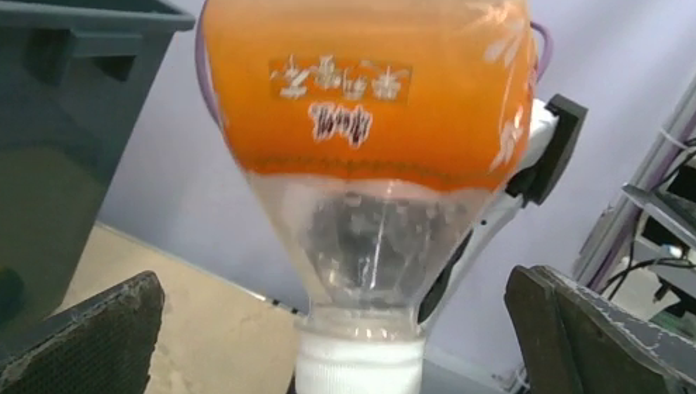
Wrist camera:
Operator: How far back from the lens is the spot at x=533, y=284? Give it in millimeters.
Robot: 131 mm
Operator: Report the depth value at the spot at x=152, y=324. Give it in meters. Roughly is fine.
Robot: 0.14 m
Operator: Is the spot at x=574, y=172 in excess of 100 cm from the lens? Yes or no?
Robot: No
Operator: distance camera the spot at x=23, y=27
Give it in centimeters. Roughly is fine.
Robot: 39 cm
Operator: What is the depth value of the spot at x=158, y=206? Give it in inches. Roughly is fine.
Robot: 35 in
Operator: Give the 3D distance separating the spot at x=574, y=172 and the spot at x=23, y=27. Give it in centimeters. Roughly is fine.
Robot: 64 cm
